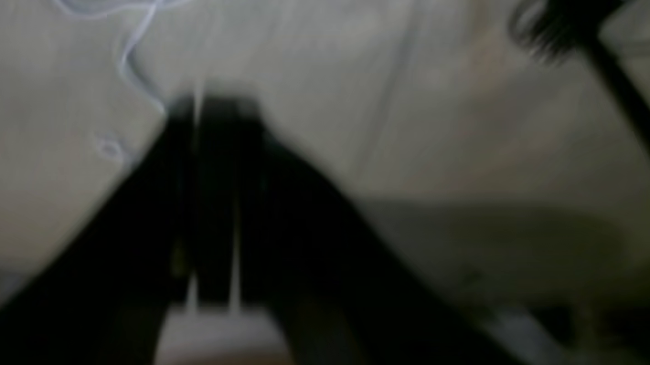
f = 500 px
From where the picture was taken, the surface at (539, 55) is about 31 centimeters away.
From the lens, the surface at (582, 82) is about 34 centimeters away.
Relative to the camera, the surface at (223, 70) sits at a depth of 28 centimeters.
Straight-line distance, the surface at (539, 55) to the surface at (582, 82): 4 centimeters.
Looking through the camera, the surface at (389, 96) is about 32 centimeters away.
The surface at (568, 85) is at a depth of 34 centimeters.
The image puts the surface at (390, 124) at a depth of 34 centimeters.
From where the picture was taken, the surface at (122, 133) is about 31 centimeters away.
